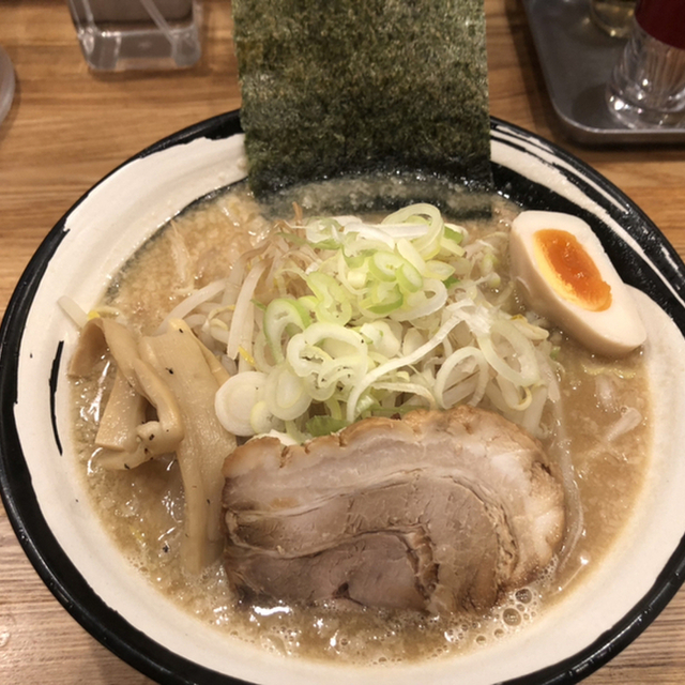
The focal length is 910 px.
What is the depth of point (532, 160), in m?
0.315
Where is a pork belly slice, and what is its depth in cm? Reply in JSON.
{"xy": [394, 513], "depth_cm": 24.3}
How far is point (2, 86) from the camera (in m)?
0.359
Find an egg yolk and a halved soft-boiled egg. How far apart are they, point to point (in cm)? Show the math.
Egg yolk: at (571, 270), depth ≈ 29.0 cm
Halved soft-boiled egg: at (574, 282), depth ≈ 28.8 cm
Gap in the image plane ≈ 0.4 cm
Depth gap = 29.0 − 28.8 = 0.2 cm
Distance = √(gap in the image plane² + depth gap²) = √(0.4² + 0.2²) = 0.4 cm
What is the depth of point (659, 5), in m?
0.323
